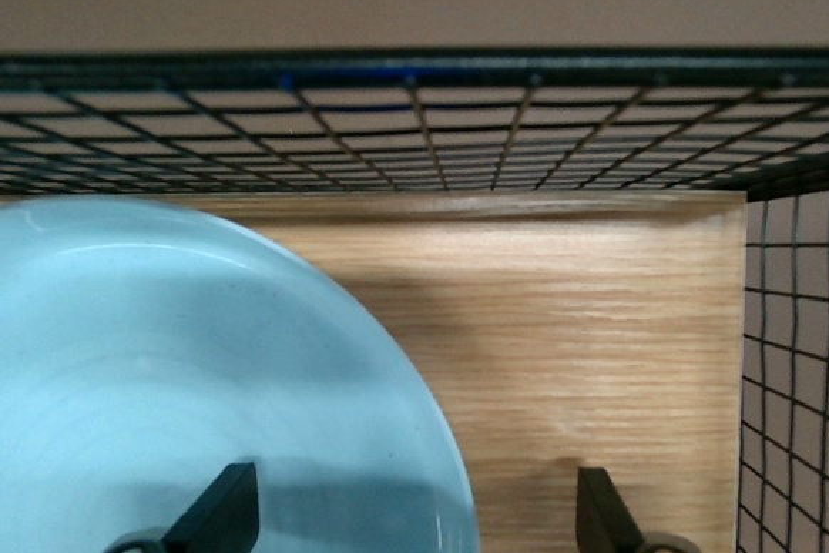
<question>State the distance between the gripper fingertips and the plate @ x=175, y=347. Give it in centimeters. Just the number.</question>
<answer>8.0</answer>
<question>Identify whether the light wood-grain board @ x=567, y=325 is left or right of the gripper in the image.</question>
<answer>right</answer>
